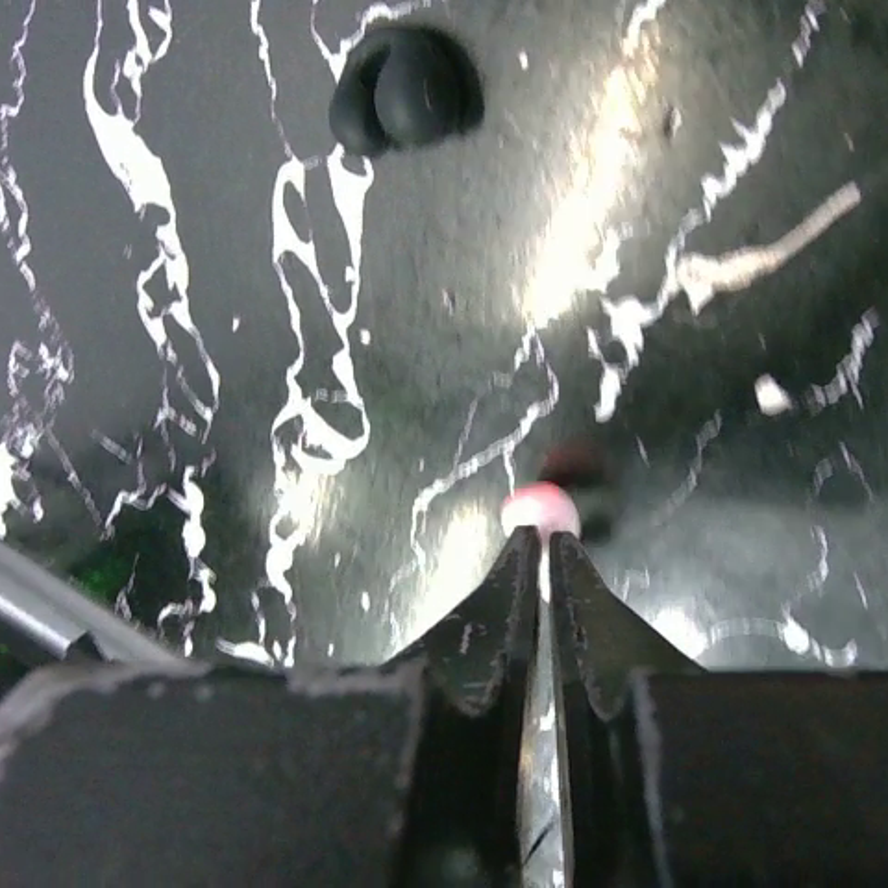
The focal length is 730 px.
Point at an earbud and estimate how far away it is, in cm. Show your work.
Position in the image: (402, 84)
Edges: (335, 92), (463, 92)
Span in pixels = 463 - 335 = 128 px
Real span: about 2.4 cm
Distance from the camera = focal length * real span / span in pixels = 730 * 2.4 / 128 = 13.7 cm
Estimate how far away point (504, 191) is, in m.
0.14
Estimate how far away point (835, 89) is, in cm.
11.3
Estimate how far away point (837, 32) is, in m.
0.11
